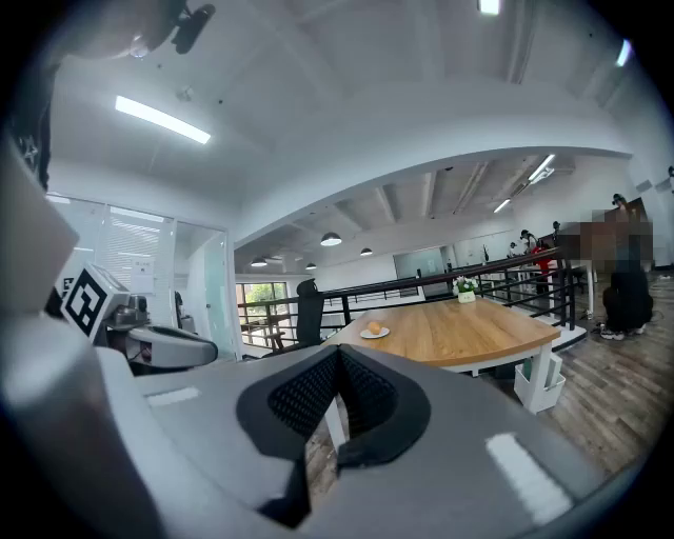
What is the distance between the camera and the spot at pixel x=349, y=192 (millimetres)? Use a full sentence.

The estimated depth of the spot at pixel x=349, y=192 from the camera is 1829 millimetres.

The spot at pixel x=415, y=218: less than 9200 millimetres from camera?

yes

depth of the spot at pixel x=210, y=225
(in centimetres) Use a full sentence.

The estimated depth of the spot at pixel x=210, y=225 from the camera is 235.0 centimetres.

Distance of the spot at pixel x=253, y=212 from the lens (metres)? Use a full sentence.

Looking through the camera, the spot at pixel x=253, y=212 is about 2.552 metres away.

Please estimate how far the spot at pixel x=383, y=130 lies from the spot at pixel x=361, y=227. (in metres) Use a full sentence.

The vector from the spot at pixel x=383, y=130 to the spot at pixel x=361, y=227 has a length of 4.736 metres.

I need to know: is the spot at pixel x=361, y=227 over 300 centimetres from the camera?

yes

